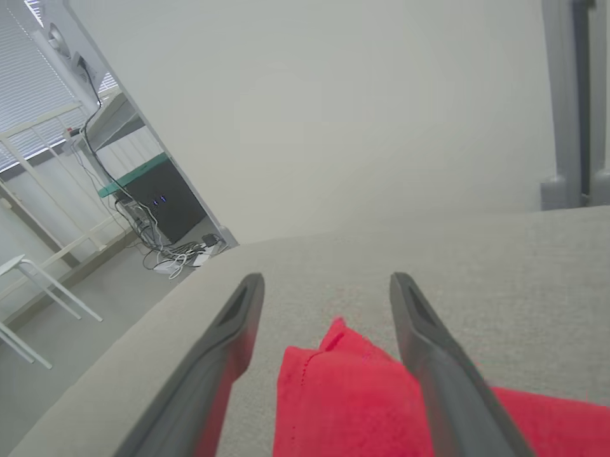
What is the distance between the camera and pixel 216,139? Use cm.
Depth: 88.0 cm.
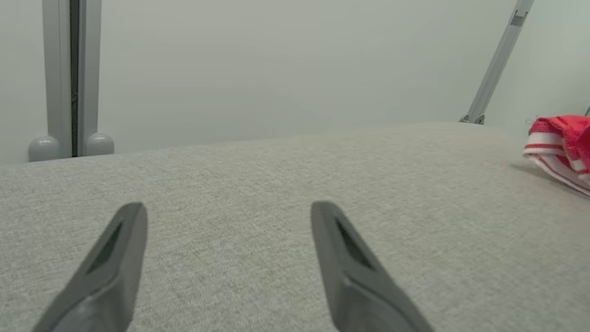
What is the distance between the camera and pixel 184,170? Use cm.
Depth: 26.1 cm.
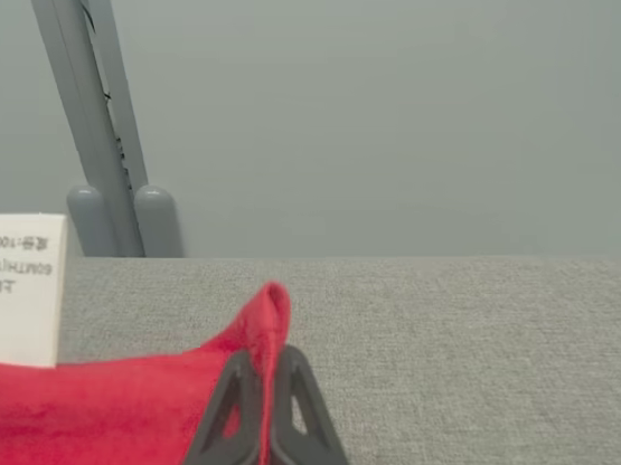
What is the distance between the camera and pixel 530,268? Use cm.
Depth: 24.4 cm.
